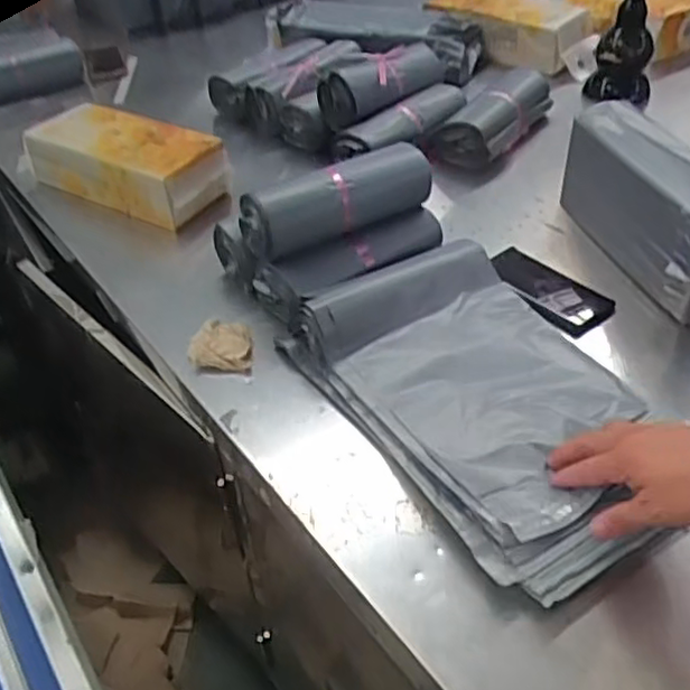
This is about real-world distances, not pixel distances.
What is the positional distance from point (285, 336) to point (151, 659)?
913 mm

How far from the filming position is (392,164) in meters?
0.927

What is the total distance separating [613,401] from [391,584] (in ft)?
0.966

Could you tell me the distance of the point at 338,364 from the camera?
818mm

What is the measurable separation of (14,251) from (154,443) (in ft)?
1.850

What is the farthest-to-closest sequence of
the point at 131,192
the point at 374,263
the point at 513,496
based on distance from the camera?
the point at 131,192 > the point at 374,263 > the point at 513,496

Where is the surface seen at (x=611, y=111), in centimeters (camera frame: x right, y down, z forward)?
(35.0, -30.7, 98.8)

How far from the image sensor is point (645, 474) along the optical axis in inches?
22.68

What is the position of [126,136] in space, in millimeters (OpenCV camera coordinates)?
(-343, -327, 1164)

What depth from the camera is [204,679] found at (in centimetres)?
145.0

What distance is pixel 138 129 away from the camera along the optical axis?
1.164 metres

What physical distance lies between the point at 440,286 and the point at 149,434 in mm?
600

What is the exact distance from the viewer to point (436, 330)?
2.787ft

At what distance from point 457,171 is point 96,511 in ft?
3.578

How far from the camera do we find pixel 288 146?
131.4 cm

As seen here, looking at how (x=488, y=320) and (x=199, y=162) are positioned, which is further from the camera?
(x=199, y=162)

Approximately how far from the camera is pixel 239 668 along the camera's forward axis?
1497 millimetres

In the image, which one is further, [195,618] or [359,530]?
[195,618]

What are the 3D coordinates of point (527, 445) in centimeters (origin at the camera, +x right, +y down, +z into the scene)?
(17.5, 9.6, 71.8)

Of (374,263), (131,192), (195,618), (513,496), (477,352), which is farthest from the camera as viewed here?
(195,618)

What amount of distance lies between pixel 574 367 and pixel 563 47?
0.964 m

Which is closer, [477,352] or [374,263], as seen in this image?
[477,352]

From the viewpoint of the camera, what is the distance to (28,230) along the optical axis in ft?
4.289
